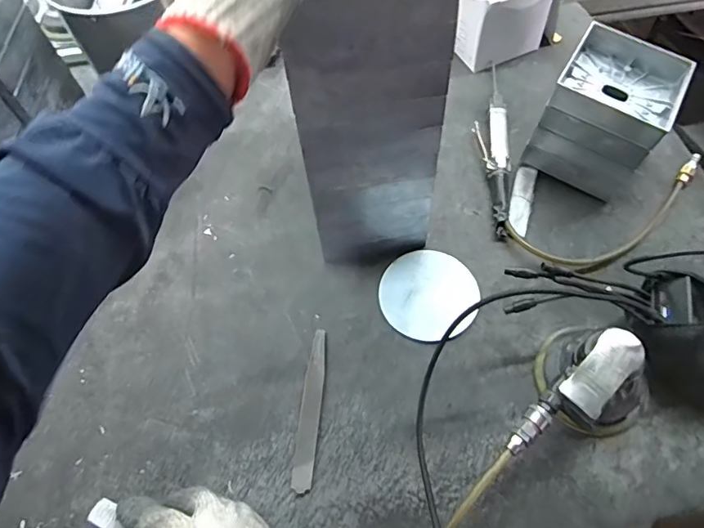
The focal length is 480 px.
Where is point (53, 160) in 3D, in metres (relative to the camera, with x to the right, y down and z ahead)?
(-0.146, -0.051, 0.245)

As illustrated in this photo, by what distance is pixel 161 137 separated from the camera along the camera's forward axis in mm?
270

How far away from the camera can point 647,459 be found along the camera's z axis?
1.517 ft

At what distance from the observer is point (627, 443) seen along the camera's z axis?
472 mm

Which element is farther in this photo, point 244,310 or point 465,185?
point 465,185

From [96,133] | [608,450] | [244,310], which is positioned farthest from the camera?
[244,310]

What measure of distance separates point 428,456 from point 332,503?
10.5 cm

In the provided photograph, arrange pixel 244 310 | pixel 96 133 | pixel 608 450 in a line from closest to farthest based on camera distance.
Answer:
1. pixel 96 133
2. pixel 608 450
3. pixel 244 310

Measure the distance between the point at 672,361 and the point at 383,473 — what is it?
31.0 cm

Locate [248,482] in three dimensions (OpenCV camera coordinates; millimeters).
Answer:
(-102, 217, 481)

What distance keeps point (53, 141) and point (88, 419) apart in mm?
378

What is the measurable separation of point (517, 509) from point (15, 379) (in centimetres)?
42.1

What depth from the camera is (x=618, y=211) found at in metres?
0.616

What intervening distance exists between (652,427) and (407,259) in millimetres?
320

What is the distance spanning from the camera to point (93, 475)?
0.494m

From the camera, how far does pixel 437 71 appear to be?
381mm

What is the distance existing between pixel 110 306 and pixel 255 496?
287 millimetres

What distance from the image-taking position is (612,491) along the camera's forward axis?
17.72 inches

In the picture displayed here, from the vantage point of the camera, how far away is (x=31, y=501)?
485mm

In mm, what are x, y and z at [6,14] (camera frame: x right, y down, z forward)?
(-406, -294, 589)

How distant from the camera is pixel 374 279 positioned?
578mm

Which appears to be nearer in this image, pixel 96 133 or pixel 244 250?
pixel 96 133
